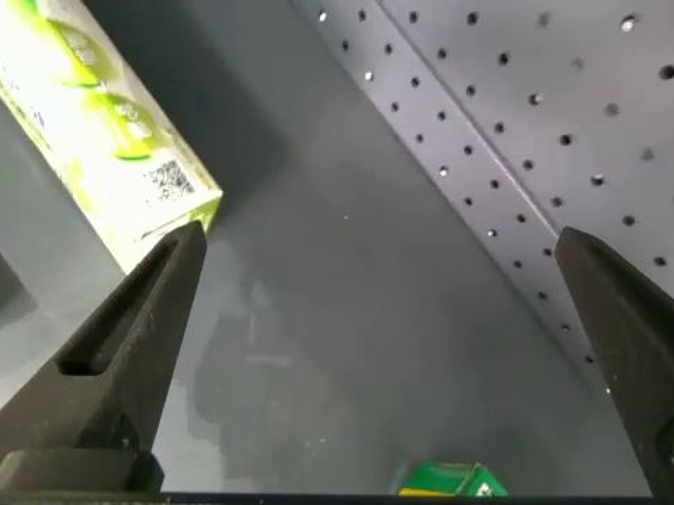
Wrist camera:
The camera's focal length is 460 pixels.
### The spot at (51, 91) or the spot at (624, 466), farther from camera? Tell me briefly.
It's the spot at (624, 466).

### am i right that the spot at (636, 30) is further from camera than the spot at (325, 166)
Reply YES or NO.
NO

### Given the spot at (395, 479) and the spot at (605, 35), return the one farther from the camera. Tell me briefly.
The spot at (395, 479) is further.

### Find the depth of the spot at (579, 77). Tell me briefly.
Somewhere near 20.7 centimeters.

